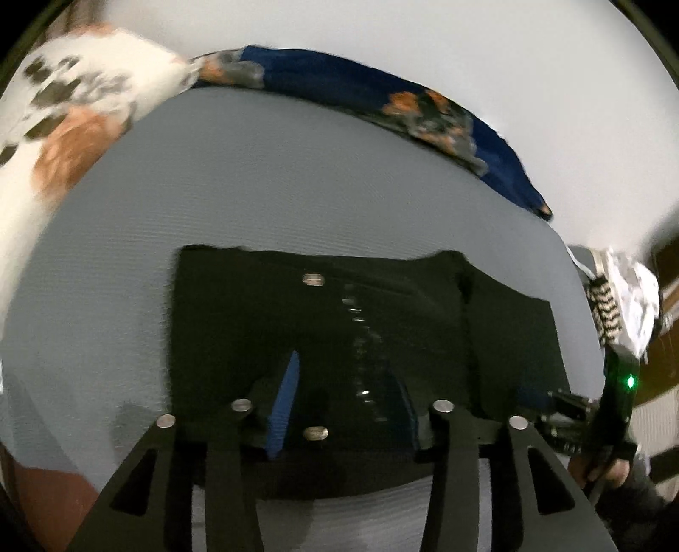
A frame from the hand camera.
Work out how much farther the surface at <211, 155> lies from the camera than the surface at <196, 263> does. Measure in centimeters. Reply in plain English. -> Around 10.3 centimeters deeper.
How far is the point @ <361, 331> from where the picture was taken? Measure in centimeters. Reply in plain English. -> Maybe 19.7 centimeters.
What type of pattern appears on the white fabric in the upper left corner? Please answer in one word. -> Floral
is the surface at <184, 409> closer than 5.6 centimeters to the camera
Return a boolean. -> False
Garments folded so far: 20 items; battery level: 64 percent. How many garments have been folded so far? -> So far, 20 items have been folded.
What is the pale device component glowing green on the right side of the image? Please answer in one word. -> Light
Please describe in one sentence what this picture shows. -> A robotic gripper is positioned over a dark piece of fabric lying on a grey surface, with patterned fabric items along the edges and a hand beside a second device on the right.
